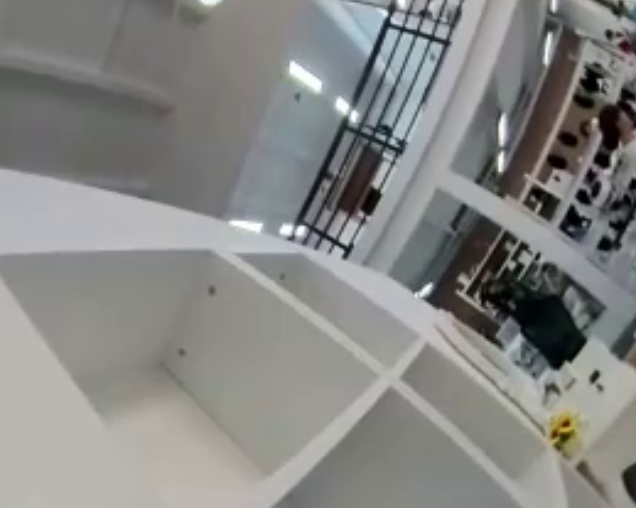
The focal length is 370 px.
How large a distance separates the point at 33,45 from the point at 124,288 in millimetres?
4878

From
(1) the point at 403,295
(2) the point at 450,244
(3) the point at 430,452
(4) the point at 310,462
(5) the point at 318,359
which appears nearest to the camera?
(4) the point at 310,462

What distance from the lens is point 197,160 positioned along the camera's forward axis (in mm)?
5855

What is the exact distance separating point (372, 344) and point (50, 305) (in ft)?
1.979

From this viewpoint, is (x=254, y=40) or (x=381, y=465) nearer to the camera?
(x=381, y=465)

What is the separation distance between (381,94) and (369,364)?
5.919m

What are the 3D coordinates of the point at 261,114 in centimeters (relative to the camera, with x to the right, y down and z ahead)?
(-69.6, -201.4, 544.8)

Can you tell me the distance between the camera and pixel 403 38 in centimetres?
540.2

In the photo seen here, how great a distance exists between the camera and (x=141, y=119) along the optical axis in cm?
524.4

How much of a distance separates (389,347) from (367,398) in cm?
36.5

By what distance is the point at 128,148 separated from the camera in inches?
208.50

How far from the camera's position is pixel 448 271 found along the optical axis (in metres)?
7.621

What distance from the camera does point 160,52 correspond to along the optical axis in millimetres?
4979

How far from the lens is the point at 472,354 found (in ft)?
6.646

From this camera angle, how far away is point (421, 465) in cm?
44.6

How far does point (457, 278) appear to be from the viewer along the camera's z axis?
24.769 feet

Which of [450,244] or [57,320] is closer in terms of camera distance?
[57,320]

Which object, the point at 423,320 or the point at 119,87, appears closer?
the point at 423,320

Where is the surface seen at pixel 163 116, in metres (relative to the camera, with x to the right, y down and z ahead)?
(-2.259, -2.302, 5.623)

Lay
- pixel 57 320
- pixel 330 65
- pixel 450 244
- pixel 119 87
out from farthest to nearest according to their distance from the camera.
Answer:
pixel 450 244, pixel 330 65, pixel 119 87, pixel 57 320

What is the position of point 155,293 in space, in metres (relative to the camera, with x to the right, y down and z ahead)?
(-0.226, 0.052, 0.499)

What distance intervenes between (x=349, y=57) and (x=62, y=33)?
4381mm

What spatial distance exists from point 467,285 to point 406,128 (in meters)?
3.173
